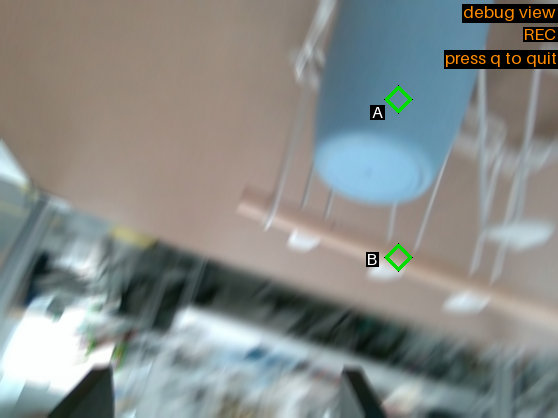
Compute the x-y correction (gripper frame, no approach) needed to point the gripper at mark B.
right: 9.2 centimeters and up: 5.0 centimeters

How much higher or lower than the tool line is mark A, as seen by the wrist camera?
up: 12.1 centimeters

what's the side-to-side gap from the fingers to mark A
right: 7.0 centimeters

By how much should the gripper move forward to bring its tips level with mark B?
around 5.5 centimeters

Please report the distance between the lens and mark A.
around 15.6 centimeters

